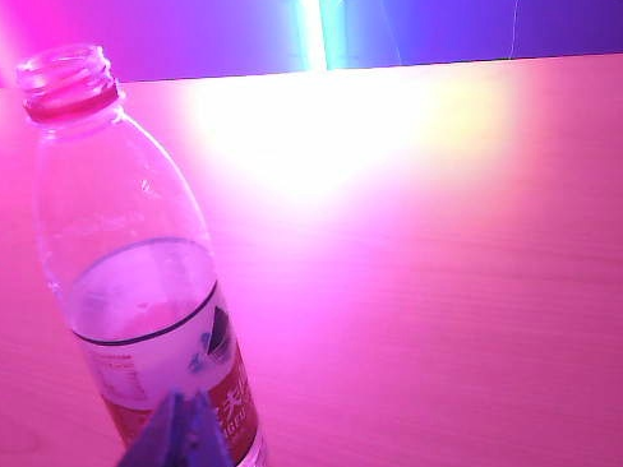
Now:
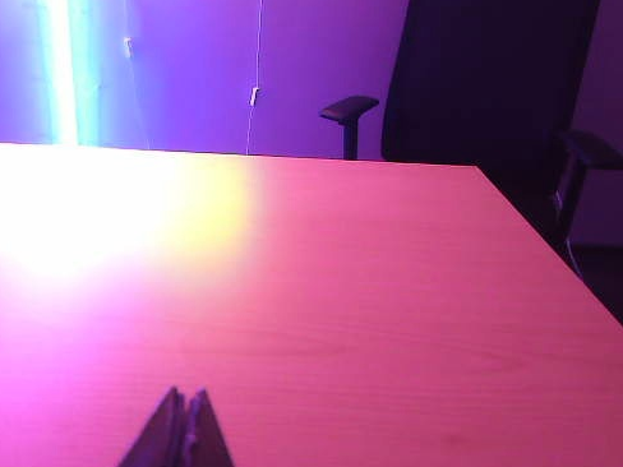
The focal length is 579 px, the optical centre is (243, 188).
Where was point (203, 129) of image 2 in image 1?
[458, 28]
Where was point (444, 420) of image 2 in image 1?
out of view
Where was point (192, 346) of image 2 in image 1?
[523, 273]
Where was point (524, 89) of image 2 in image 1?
out of view
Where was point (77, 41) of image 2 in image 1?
out of view
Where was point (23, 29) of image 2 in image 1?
out of view
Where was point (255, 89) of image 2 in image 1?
out of view
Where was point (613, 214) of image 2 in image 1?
out of view
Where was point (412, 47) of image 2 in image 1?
out of view
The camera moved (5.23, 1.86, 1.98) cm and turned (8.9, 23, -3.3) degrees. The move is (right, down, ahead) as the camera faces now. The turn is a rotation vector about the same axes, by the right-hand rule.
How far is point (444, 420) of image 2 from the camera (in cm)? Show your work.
In image 1: out of view, so can't triangulate
Depth by eye ≈ 34.5 cm
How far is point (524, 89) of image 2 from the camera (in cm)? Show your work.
In image 1: out of view, so can't triangulate
Depth by eye ≈ 158.1 cm
